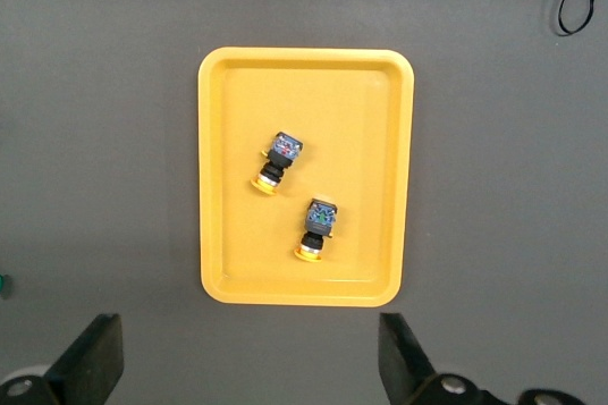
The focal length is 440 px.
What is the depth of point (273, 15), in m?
0.56
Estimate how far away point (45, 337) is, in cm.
64.3
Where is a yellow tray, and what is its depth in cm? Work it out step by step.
Pixel: (342, 101)
Opposite edges: (301, 304), (306, 48)
Apparent size = √((306 - 301)² + (304 - 48)²) = 256 px
True size ≈ 33.2 cm
Distance = focal length · true size / apparent size = 440 · 33.2 / 256 = 57.1 cm
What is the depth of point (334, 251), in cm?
60.2
